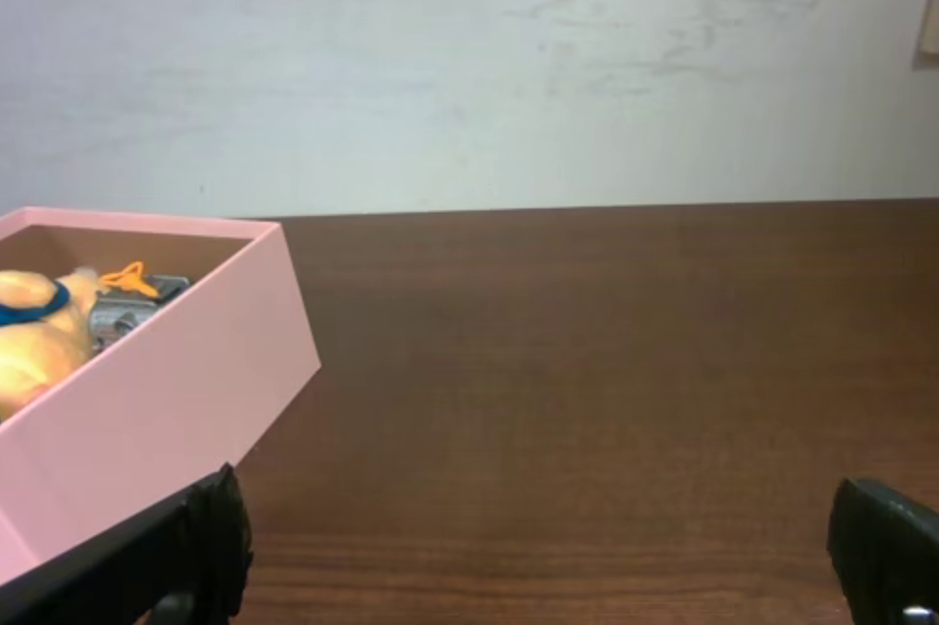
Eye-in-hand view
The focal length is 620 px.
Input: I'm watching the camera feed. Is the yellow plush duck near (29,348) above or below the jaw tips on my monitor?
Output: above
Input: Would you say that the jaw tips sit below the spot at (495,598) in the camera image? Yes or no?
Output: no
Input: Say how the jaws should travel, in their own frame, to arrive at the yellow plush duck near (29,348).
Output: left 27.9 centimetres, down 10.1 centimetres, forward 21.1 centimetres
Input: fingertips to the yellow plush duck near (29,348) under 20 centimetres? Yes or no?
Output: no
